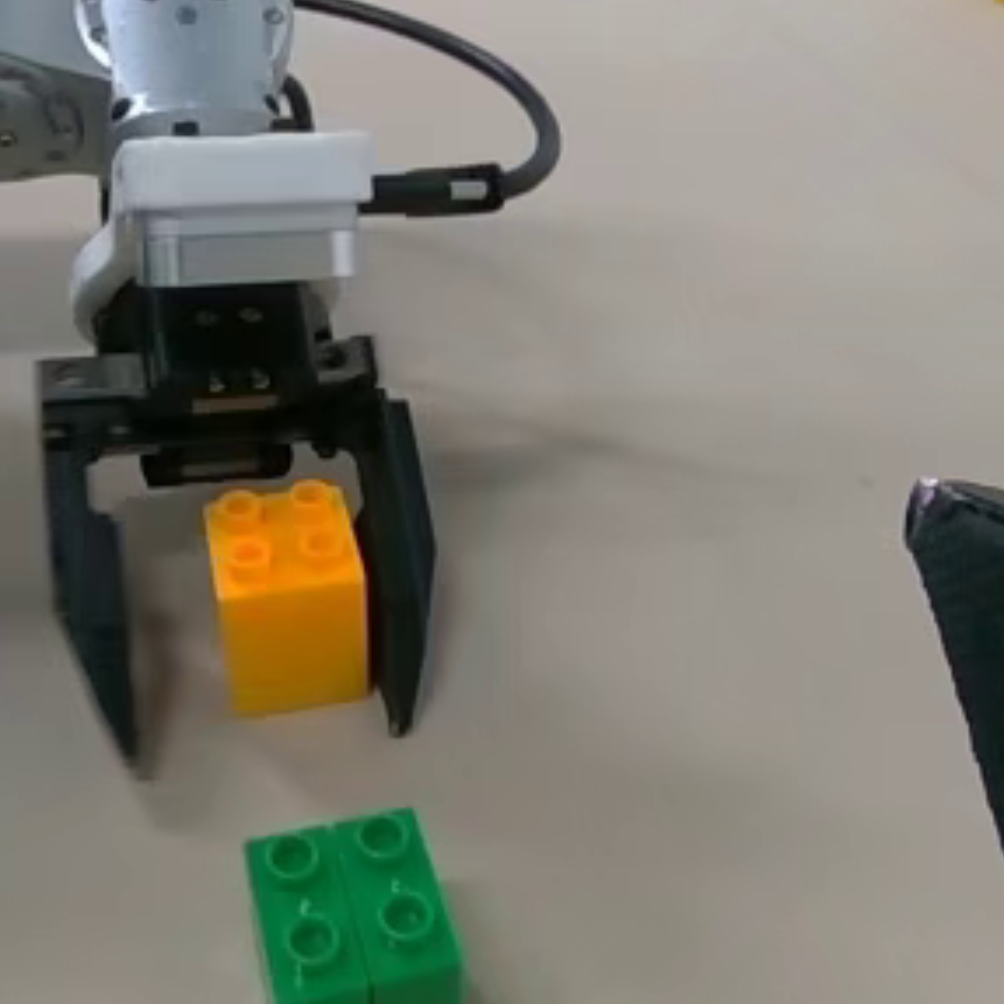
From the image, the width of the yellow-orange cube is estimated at 2.9 cm.
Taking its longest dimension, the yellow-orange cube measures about 4.5 cm.
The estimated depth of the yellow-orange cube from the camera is 28.2 cm.
